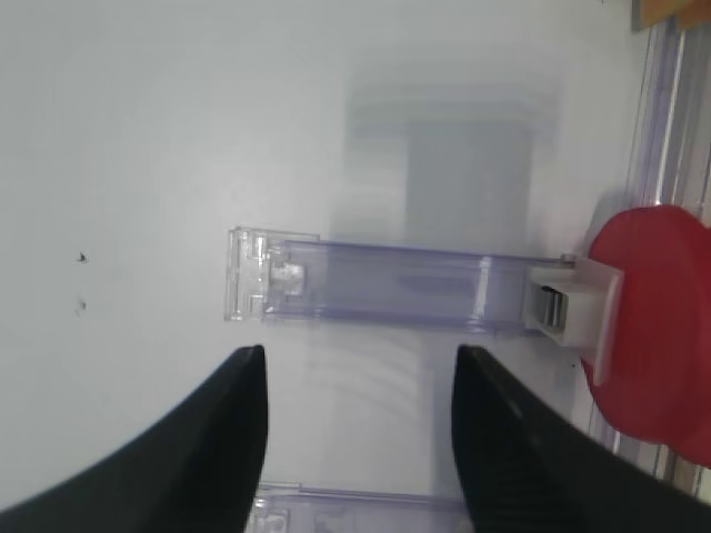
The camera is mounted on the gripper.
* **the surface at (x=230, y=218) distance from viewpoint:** 23 cm
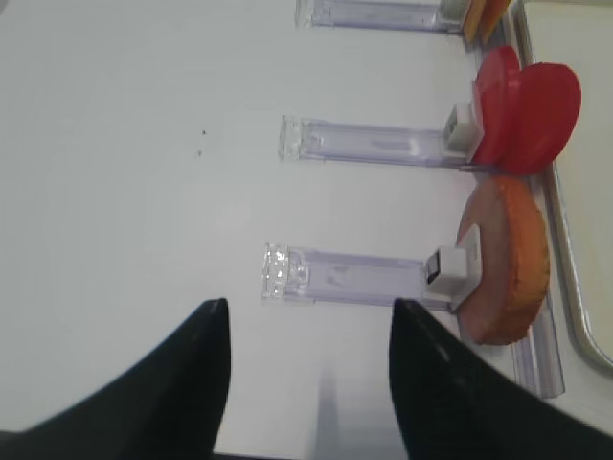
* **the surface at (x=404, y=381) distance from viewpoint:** 11 cm
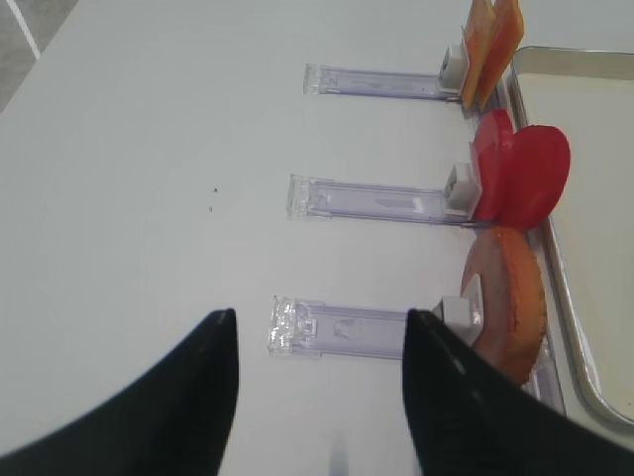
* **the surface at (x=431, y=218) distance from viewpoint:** 39 cm
